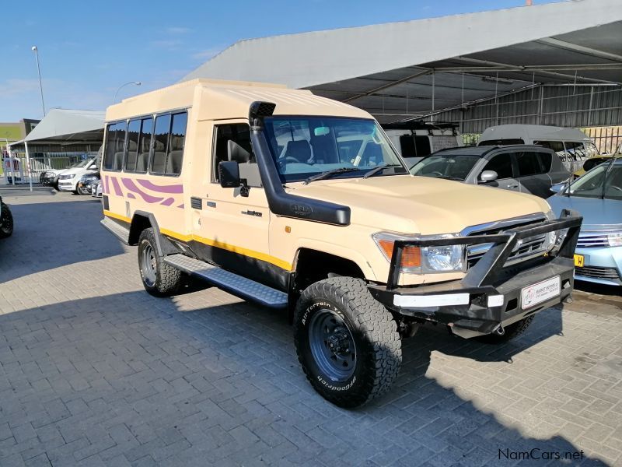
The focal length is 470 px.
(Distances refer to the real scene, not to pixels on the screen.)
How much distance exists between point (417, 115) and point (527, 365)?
23.3m

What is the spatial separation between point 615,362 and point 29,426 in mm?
4974

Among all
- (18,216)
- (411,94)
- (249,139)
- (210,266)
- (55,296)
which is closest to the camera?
(249,139)

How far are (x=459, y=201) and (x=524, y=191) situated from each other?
20.1 feet

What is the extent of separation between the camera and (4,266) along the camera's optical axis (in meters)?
8.80

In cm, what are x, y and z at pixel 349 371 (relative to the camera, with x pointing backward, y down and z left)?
(-367, 107, -30)

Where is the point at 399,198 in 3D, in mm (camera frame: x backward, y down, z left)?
(-3643, -266, -677)

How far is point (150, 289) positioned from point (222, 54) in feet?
44.1

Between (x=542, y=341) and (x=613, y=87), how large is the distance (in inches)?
987

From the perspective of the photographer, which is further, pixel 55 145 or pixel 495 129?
pixel 55 145

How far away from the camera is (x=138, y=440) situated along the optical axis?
11.0ft

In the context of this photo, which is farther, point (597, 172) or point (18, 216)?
point (18, 216)

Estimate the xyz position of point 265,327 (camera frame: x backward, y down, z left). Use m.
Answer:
(-5.38, 1.06, 0.52)

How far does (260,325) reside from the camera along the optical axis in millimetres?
5430

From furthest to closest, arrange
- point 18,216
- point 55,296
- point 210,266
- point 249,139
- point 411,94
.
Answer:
point 411,94 > point 18,216 > point 55,296 > point 210,266 > point 249,139

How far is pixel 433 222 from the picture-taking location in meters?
3.24

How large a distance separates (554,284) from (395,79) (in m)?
13.4

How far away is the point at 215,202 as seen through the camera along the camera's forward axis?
196 inches

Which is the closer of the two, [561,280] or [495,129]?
[561,280]

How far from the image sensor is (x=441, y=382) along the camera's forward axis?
408 centimetres

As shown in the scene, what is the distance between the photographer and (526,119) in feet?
93.7

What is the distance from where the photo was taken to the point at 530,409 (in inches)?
142

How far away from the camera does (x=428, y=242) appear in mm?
3094
